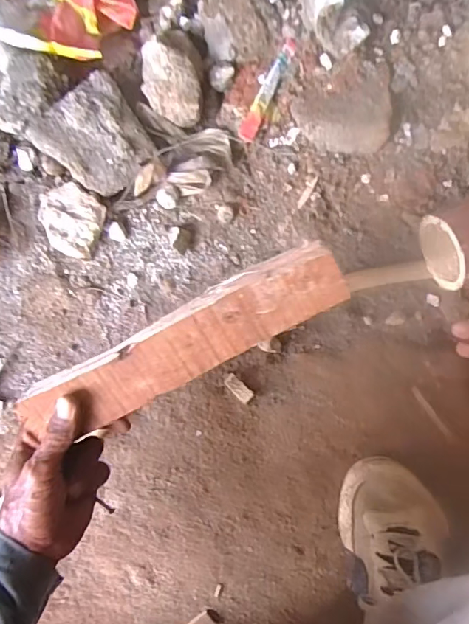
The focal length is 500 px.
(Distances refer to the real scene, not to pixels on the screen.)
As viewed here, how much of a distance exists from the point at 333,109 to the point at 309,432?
322 millimetres

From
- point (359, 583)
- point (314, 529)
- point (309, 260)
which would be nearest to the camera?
point (309, 260)

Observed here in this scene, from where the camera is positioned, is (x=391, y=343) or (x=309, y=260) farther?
(x=391, y=343)

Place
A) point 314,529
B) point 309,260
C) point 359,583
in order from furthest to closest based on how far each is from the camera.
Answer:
point 314,529
point 359,583
point 309,260

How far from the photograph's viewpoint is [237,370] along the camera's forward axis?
538 millimetres

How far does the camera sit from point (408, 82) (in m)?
0.529

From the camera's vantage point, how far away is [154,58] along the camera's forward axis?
514 millimetres

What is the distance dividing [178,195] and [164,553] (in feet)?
1.267

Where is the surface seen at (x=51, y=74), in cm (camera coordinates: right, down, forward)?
(-18.5, -23.5, 51.4)

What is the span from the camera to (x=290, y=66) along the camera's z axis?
526 millimetres

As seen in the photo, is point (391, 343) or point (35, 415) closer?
point (35, 415)

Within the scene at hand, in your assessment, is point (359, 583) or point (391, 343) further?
point (391, 343)

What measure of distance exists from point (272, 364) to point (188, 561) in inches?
9.22

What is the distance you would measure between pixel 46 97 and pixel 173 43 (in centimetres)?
13.7

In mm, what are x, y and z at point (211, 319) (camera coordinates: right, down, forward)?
(-17, 6, 355)

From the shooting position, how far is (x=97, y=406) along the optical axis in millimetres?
372

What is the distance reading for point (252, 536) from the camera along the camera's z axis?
521 mm

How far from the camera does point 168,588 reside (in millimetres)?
509

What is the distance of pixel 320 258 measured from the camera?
0.346 m

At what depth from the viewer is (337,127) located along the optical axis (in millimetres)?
524

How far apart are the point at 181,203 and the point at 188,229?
0.088ft

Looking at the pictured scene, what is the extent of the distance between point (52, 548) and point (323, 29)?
1.729 feet

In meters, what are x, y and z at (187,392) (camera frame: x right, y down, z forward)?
(-0.051, 0.088, 0.533)
